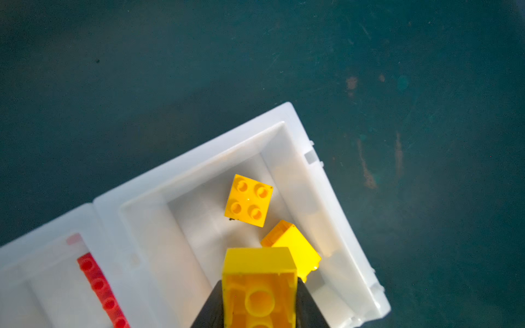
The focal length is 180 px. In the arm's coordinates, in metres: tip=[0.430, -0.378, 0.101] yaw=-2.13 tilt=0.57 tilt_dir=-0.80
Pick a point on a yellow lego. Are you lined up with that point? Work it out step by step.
Yellow lego: at (258, 264)
Where the gripper would land: (258, 281)
Error right in the picture ≈ -0.002 m
Error up in the picture ≈ 0.012 m
Picture right, in the arm's axes = (cos(yaw), sin(yaw)) = (cos(-2.13), sin(-2.13)) = (-0.531, -0.848)
Picture up, in the arm's axes = (-sin(yaw), cos(yaw)) = (0.848, -0.531)
Move = error right * picture right + error up * picture up = -0.002 * (-0.531, -0.848) + 0.012 * (0.848, -0.531) = (0.011, -0.005) m
New position = tip + move = (0.430, -0.378) + (0.011, -0.005) = (0.441, -0.383) m
Distance to move = sqrt(0.011^2 + (-0.005)^2) = 0.012 m
Lined up (within 0.02 m)? 0.012 < 0.02, so yes
